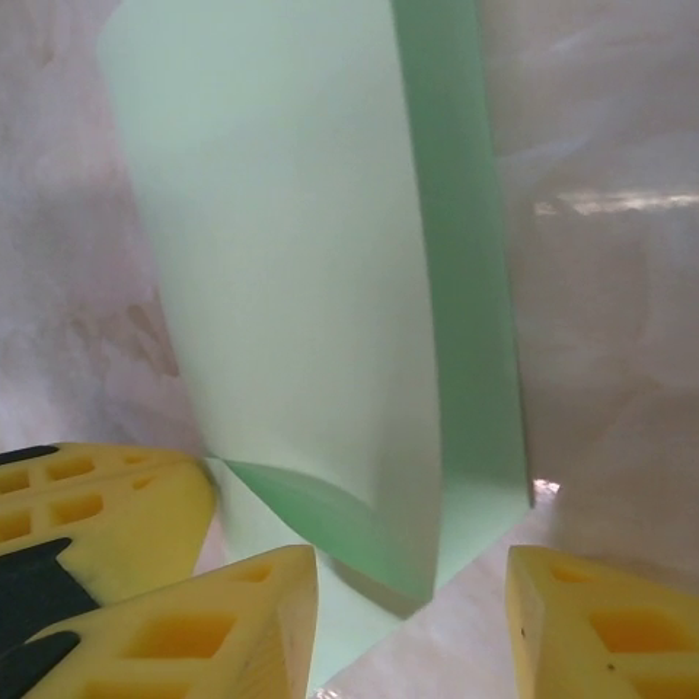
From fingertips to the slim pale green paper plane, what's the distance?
7.6 centimetres
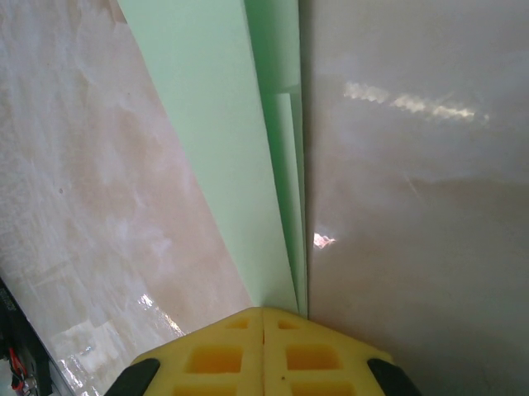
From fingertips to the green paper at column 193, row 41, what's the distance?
7.7 centimetres
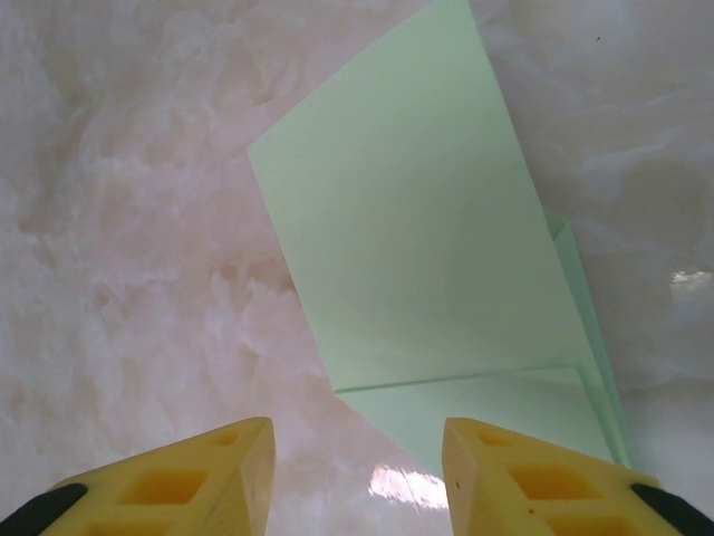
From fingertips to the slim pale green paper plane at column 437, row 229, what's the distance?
6.0 centimetres
